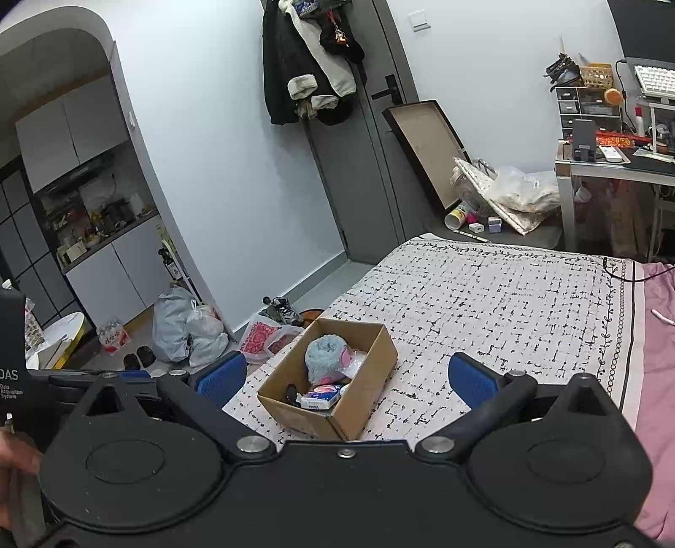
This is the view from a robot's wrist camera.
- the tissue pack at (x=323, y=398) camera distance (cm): 48.7
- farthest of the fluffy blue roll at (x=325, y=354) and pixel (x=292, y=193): pixel (x=292, y=193)
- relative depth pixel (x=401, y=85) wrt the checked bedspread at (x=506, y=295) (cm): 58.2
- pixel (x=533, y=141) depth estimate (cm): 95.5
